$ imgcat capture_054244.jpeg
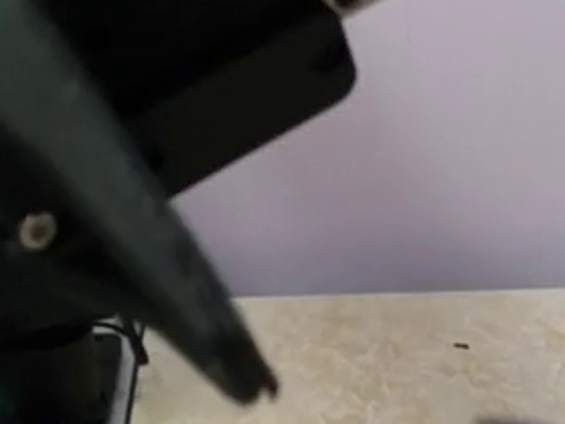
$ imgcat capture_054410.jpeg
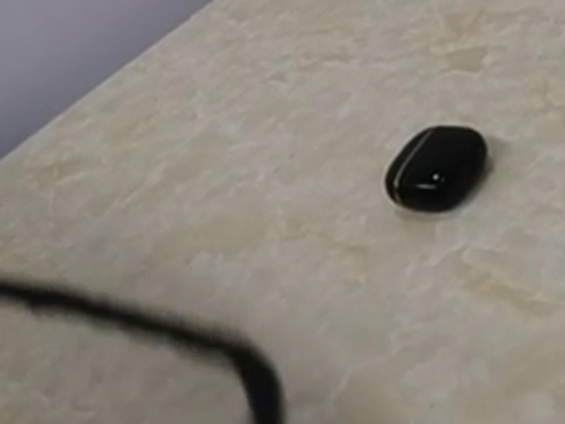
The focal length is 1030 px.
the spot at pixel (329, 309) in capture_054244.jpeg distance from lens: 76.8 cm.
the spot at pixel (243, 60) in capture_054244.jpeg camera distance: 18.6 cm.
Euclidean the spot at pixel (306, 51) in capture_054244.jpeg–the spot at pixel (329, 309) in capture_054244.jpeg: 58.7 cm.
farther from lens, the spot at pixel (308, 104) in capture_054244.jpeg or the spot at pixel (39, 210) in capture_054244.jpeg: The spot at pixel (308, 104) in capture_054244.jpeg.
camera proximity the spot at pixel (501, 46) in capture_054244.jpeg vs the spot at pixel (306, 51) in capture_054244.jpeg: The spot at pixel (306, 51) in capture_054244.jpeg.
